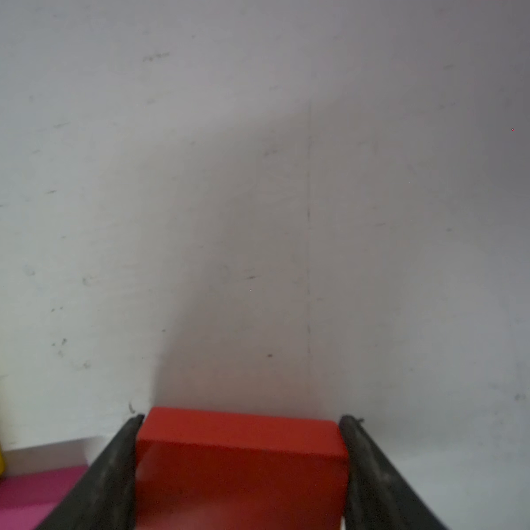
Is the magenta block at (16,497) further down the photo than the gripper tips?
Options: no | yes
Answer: yes
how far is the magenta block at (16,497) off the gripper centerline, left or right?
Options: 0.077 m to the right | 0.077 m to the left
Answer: 0.077 m to the left
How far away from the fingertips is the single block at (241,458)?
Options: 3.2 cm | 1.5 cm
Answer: 1.5 cm
